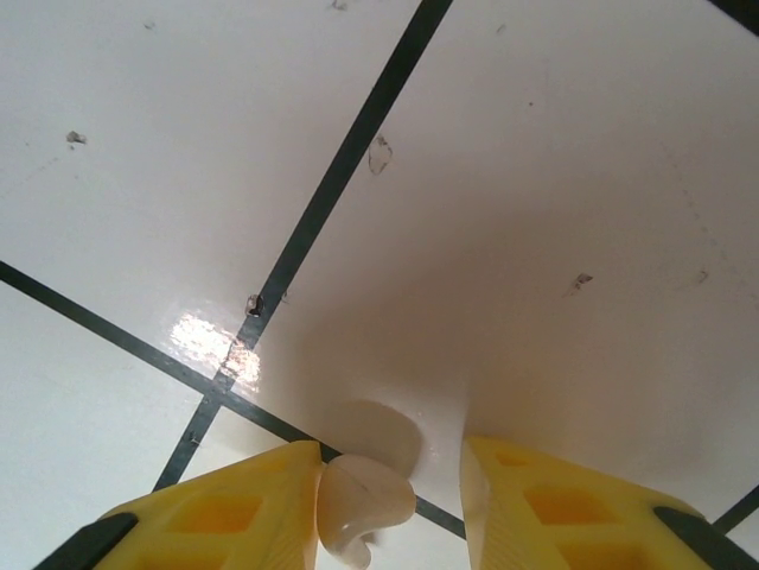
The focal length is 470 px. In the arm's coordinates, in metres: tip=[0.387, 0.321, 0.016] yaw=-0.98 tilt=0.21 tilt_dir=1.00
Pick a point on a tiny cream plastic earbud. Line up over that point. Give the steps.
Tiny cream plastic earbud: pixel (362, 505)
Going straight down, the gripper lands at: (389, 463)
Error right in the image ≈ -0.004 m
Error up in the image ≈ -0.003 m
Image right, in the arm's axes = (cos(yaw), sin(yaw)) = (cos(-0.98), sin(-0.98)) = (0.557, -0.830)
Image up, in the arm's axes = (-sin(yaw), cos(yaw)) = (0.830, 0.557)
Move = error right × image right + error up × image up = -0.004 × (0.557, -0.830) + (-0.003) × (0.830, 0.557) = (-0.005, 0.002) m
Target = tip + move = (0.387, 0.321) + (-0.005, 0.002) = (0.382, 0.323) m
Length of the move = √((-0.005)² + 0.002²) = 0.005 m
Lined up before moving (within 0.02 m)? 0.005 < 0.02, so yes
